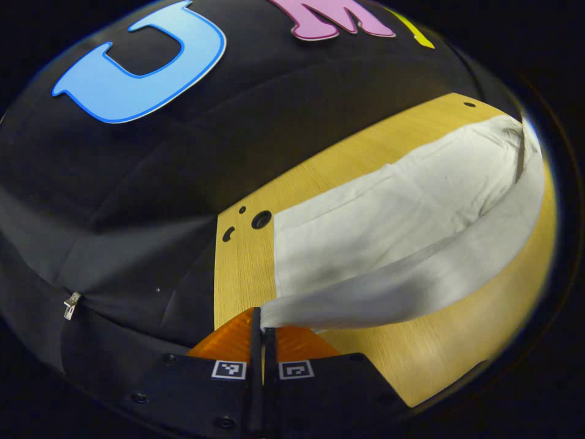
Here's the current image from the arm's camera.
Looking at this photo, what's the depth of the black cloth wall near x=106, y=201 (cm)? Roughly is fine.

29

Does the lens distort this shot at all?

Yes, it's a wide fisheye-style view with dark, rounded edges.

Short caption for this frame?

Gripper holding pale cloth over a wooden surface

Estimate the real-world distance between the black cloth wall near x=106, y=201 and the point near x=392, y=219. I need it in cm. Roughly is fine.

56

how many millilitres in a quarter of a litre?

250 millilitres

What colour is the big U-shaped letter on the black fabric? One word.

Blue

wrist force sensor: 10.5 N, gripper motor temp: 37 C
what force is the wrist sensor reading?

The wrist sensor reads 10.5 N.

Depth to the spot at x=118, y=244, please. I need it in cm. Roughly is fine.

34

